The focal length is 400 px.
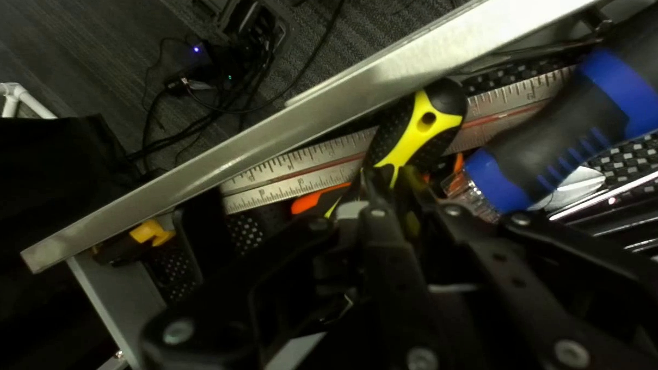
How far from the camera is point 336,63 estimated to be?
1.109 m

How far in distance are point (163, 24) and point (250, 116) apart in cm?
40.0

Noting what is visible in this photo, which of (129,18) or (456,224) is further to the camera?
(129,18)

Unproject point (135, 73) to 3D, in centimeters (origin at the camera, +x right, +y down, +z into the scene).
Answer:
(-64.6, -37.2, 134.5)

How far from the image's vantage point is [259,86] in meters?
1.198

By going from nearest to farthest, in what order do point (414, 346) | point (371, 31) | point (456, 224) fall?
point (414, 346) < point (456, 224) < point (371, 31)

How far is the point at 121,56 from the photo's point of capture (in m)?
1.347

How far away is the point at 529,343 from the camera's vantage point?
0.070m

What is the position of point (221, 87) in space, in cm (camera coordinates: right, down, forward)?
(-33.1, -30.3, 124.2)

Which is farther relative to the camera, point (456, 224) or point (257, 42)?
point (257, 42)

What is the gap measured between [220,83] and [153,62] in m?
0.255

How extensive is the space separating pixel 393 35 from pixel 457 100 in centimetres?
91.8

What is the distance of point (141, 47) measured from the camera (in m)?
1.308

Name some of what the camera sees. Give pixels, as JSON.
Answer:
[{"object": "steel ruler", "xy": [318, 171]}]

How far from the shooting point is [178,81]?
127.8 centimetres

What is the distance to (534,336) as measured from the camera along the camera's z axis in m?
0.071

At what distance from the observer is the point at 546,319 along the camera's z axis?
0.245ft
